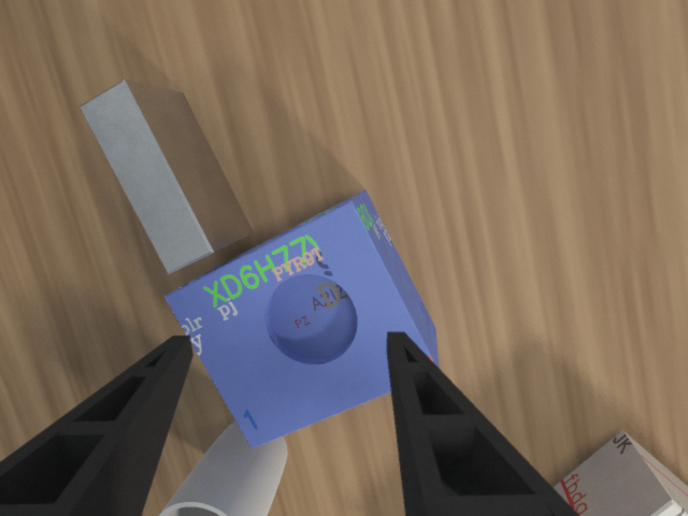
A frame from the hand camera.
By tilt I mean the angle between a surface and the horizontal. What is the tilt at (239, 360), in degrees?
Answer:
Around 0°.
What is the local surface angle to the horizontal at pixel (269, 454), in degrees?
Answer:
Around 87°.
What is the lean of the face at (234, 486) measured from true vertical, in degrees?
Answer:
Around 0°.
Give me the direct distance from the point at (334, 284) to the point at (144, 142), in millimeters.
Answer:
Around 73 millimeters.
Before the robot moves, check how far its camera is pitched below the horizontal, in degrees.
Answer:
Around 75°.
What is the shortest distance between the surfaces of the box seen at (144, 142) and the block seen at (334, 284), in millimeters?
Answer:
Around 5 millimeters.
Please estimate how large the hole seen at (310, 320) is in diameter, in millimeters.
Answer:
Around 30 millimeters.
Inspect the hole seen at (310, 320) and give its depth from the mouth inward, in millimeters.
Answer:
Around 6 millimeters.
